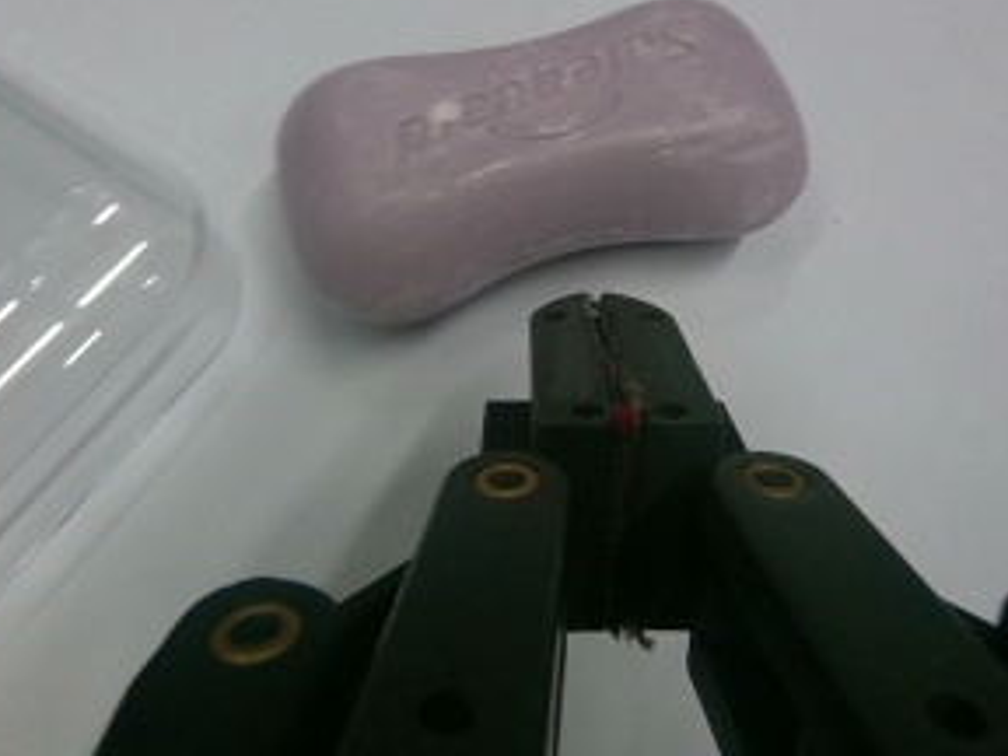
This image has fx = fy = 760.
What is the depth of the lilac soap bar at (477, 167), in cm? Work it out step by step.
Physical size ≈ 8.6 cm
Opposite edges: (288, 216), (786, 89)
Size in pixels = √((786 - 288)² + (216 - 89)²) = 514 px
Distance from the camera = focal length · physical size / size in pixels = 760 · 8.6 / 514 = 12.7 cm
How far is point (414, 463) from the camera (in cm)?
12.9
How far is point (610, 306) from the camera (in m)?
0.10
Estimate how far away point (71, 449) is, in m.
0.13
